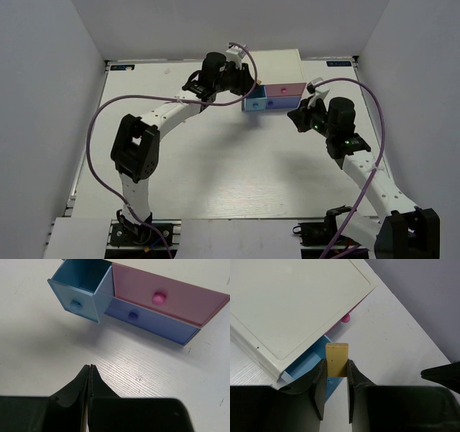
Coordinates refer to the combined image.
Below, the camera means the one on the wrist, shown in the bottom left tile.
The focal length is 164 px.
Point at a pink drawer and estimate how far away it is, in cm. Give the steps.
Position in the image: (163, 296)
Edges: (114, 283), (217, 312)
Apparent size = sqrt((217 - 114)^2 + (312 - 283)^2) = 107 px
Physical size: about 14.8 cm
Depth = focal length * physical size / apparent size = 164 * 14.8 / 107 = 22.7 cm
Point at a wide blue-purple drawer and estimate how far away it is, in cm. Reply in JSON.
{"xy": [151, 323], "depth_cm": 31.1}
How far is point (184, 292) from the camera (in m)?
0.21
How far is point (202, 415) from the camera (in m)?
0.28
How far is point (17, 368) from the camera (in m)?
0.37
